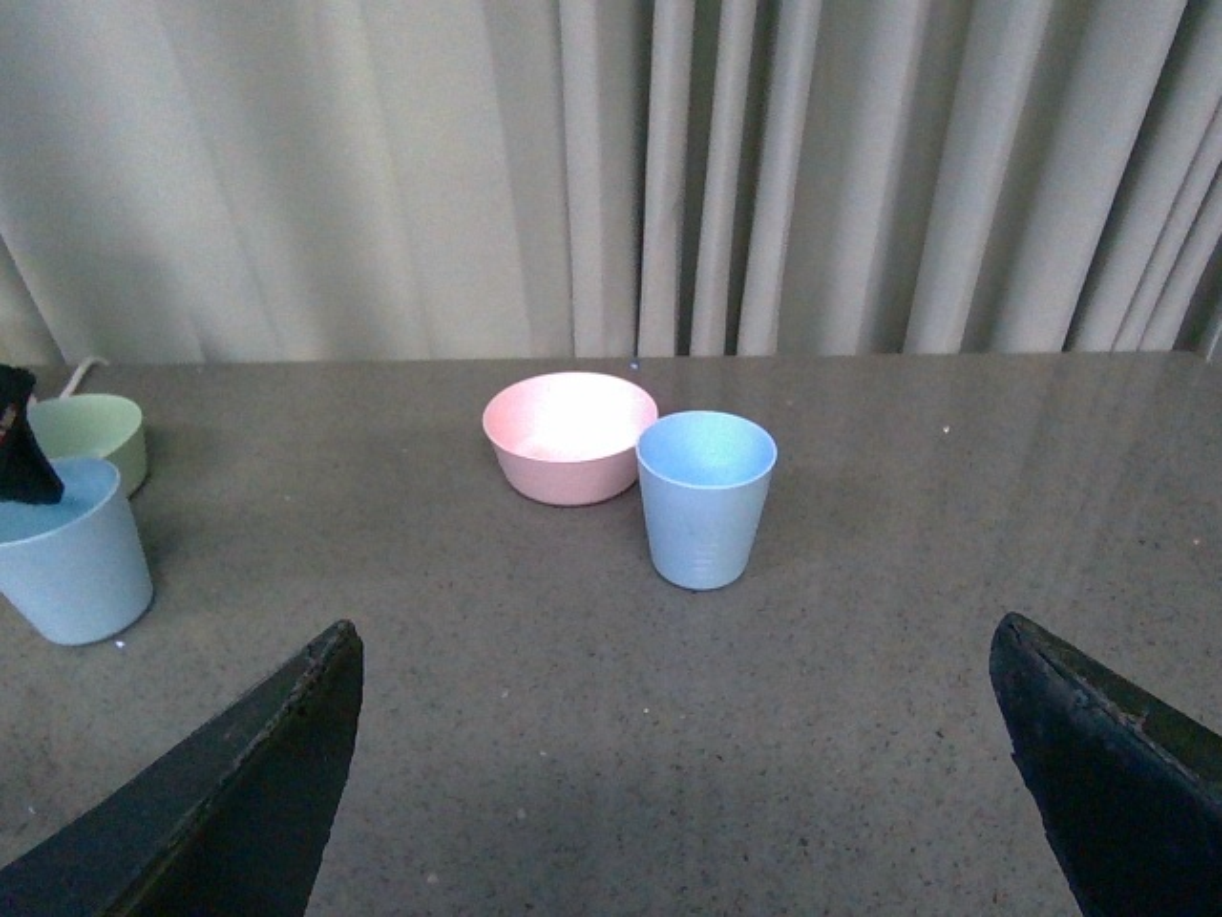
How wide is the cup at column 707, row 463, for grasping purposes?

The breadth of the cup at column 707, row 463 is about 6.5 centimetres.

What would the cup at column 707, row 463 measure tip to tip?

The longest visible dimension of the cup at column 707, row 463 is 10.4 centimetres.

How much distance separates the camera from the pink bowl at column 562, row 430?

From the lens, the pink bowl at column 562, row 430 is about 58.0 centimetres away.

Depth reading at the cup at column 707, row 463?

The camera depth at the cup at column 707, row 463 is 45.9 centimetres.

